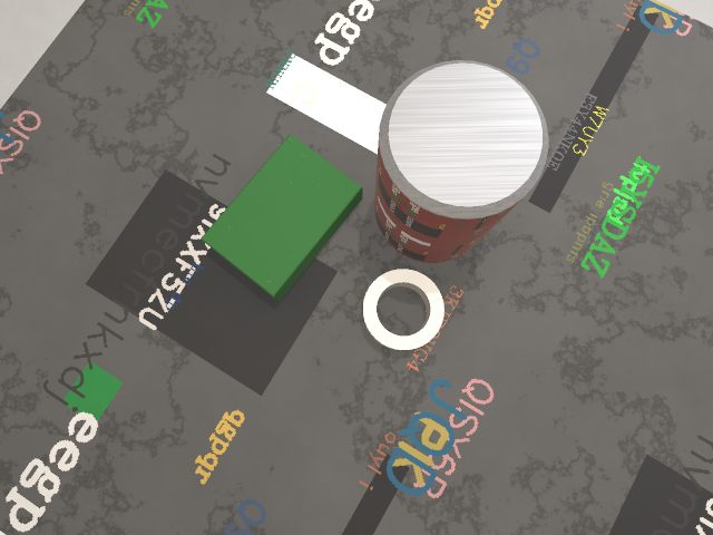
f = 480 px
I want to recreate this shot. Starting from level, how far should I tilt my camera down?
80 deg
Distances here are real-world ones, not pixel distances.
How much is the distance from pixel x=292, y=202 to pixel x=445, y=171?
0.12 m
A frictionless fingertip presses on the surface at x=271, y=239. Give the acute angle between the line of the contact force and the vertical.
0 deg
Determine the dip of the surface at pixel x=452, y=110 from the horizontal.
0 deg
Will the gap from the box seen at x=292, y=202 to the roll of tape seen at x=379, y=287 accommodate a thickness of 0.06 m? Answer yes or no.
no
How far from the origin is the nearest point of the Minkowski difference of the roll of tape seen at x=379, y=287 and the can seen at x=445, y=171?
0.01 m
